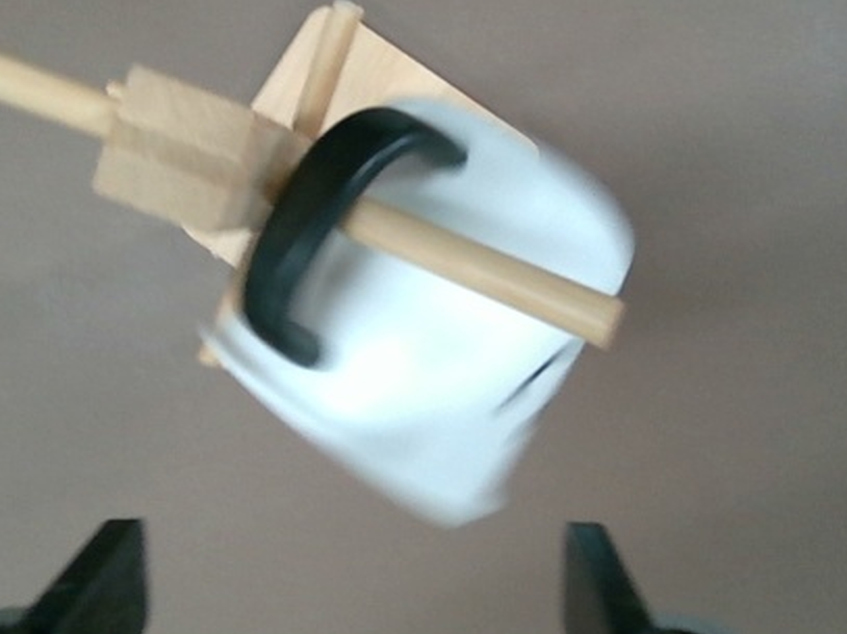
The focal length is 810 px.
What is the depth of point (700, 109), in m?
0.47
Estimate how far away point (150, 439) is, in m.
0.51
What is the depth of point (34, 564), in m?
0.52
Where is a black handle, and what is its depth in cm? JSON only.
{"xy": [379, 136], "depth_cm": 16.9}
